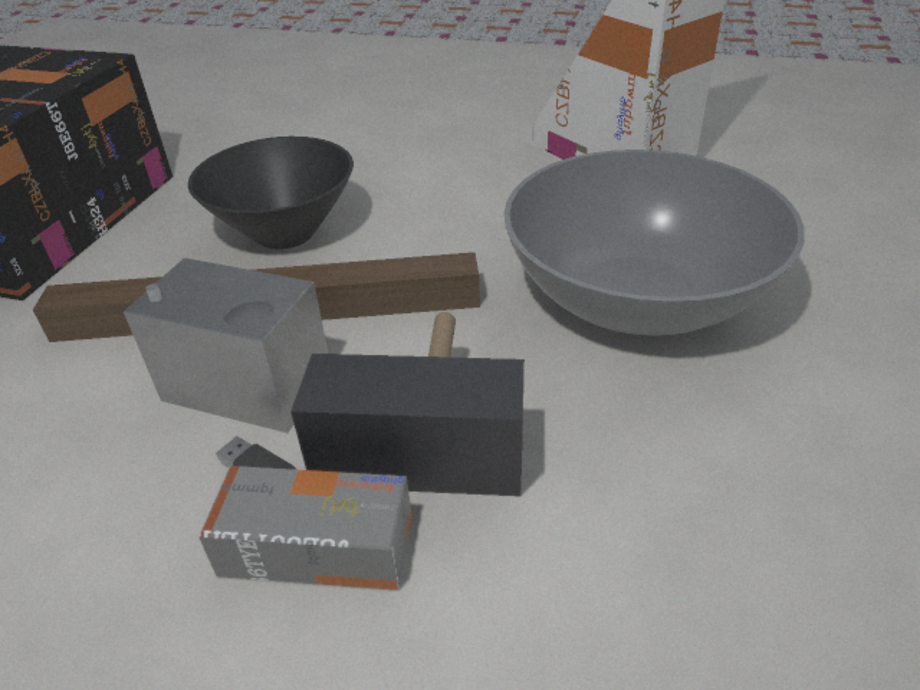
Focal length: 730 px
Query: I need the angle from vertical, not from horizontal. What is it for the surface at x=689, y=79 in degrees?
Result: 0°
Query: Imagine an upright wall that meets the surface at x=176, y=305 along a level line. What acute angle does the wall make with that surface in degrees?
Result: 90°
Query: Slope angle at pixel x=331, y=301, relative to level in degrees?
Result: 90°
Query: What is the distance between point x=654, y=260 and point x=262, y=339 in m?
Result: 0.23 meters
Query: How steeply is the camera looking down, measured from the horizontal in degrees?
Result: 40°
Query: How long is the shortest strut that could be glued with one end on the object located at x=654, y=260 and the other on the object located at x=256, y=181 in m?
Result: 0.10 meters
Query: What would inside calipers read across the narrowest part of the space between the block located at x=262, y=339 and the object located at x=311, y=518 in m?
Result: 0.04 meters
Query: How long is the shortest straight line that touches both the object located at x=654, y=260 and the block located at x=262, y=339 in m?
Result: 0.10 meters
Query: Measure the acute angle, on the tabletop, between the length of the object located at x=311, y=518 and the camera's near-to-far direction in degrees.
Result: 82°
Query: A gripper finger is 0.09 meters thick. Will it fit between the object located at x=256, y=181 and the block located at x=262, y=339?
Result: nope
